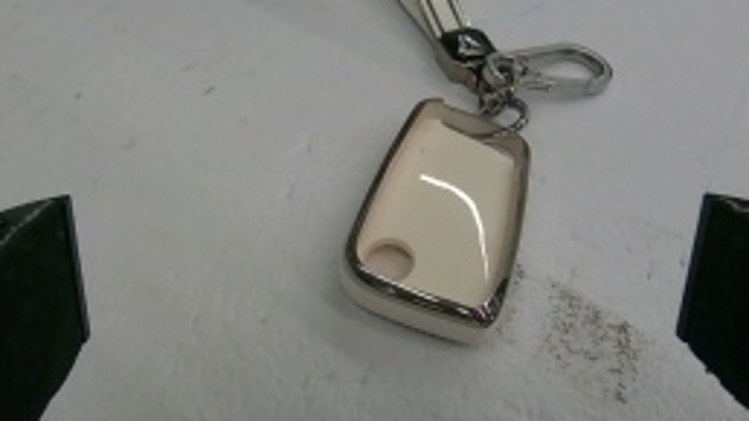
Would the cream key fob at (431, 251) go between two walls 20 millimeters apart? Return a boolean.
False

